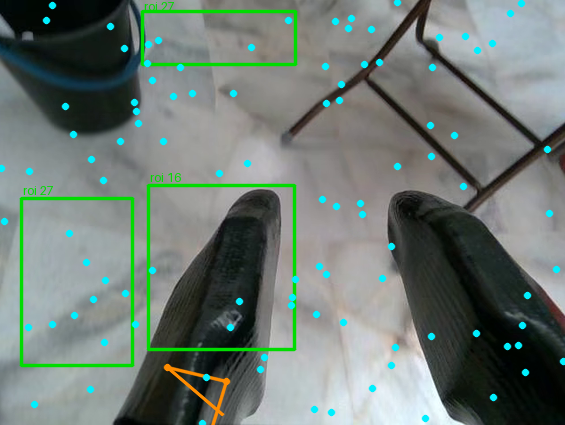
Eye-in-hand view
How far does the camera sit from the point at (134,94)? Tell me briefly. Somewhere near 33.1 in.
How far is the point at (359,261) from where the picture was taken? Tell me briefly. About 32.3 in.
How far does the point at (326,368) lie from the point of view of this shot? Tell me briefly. 27.7 in.
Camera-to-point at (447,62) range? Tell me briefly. Around 35.8 in.
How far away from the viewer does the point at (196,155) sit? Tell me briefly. The camera is 34.4 in from the point at (196,155).
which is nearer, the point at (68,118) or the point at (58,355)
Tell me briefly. The point at (58,355) is the nearer one.
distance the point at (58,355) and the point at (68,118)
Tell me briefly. They're about 19.8 in apart.
